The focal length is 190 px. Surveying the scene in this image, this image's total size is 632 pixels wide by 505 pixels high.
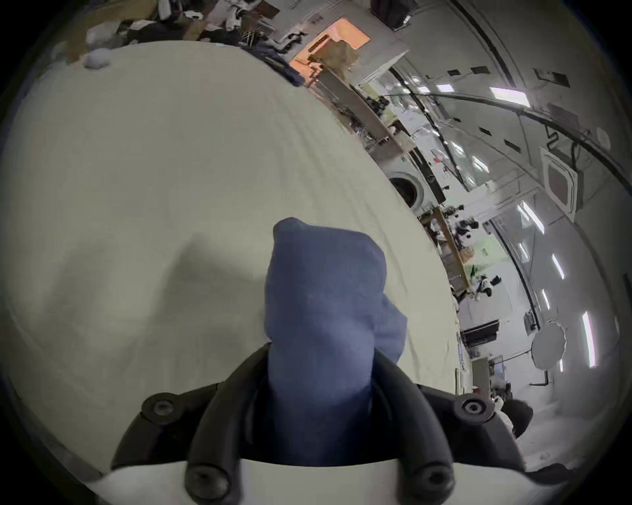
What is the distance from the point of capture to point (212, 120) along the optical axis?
0.171m

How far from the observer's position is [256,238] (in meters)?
0.164

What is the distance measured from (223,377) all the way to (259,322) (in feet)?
0.169

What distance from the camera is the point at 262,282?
153mm

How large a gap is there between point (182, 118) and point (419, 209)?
1.726 meters

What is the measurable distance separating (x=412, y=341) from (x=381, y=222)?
0.295 m

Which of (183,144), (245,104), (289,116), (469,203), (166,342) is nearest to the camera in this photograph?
(166,342)

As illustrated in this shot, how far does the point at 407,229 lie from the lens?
68.1cm

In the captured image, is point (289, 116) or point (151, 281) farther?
point (289, 116)

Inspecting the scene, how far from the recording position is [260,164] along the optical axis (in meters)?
0.204

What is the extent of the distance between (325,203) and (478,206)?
7.382 metres

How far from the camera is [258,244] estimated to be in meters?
0.163

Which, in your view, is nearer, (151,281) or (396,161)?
(151,281)

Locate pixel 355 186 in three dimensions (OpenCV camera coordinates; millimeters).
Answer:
(90, -157, 415)

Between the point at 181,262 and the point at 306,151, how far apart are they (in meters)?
0.286

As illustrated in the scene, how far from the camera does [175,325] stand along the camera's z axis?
90 mm

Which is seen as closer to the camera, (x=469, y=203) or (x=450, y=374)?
(x=450, y=374)

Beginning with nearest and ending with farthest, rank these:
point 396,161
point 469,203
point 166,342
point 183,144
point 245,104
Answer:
point 166,342
point 183,144
point 245,104
point 396,161
point 469,203

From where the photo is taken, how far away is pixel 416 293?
0.462m

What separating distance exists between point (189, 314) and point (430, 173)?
1617mm

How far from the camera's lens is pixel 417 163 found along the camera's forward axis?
118.2cm

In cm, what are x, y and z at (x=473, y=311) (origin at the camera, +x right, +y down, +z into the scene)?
(404.2, 149.1, 355.2)

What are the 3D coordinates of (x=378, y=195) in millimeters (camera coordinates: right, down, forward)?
(193, -181, 549)
